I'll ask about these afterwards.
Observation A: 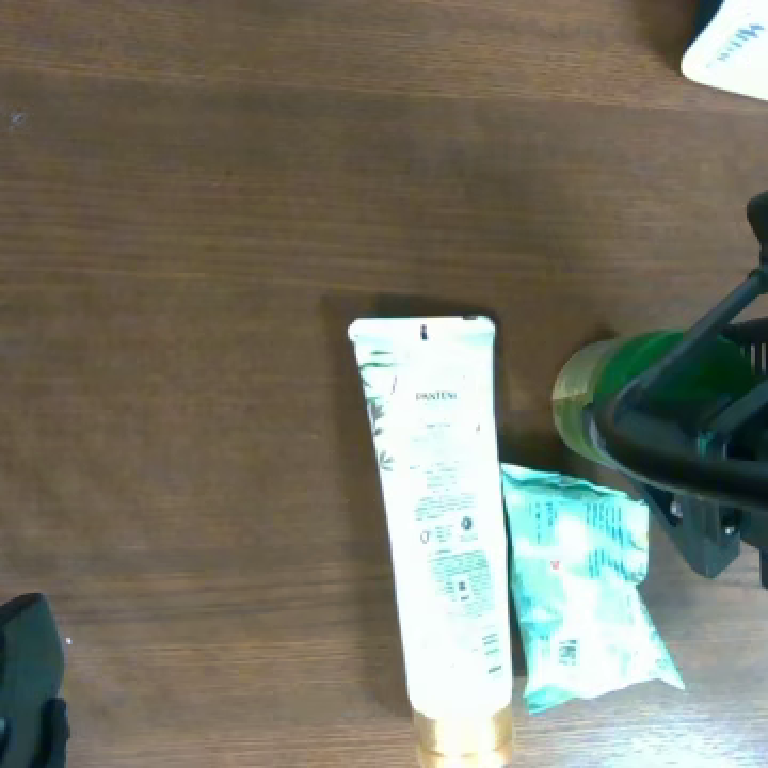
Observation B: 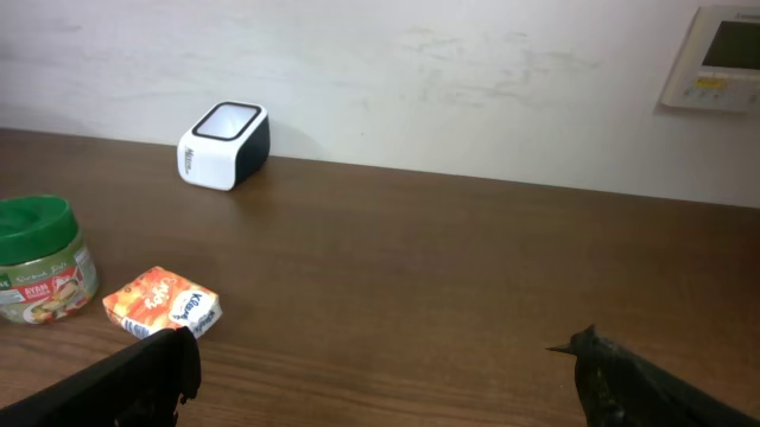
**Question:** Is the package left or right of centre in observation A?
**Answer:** right

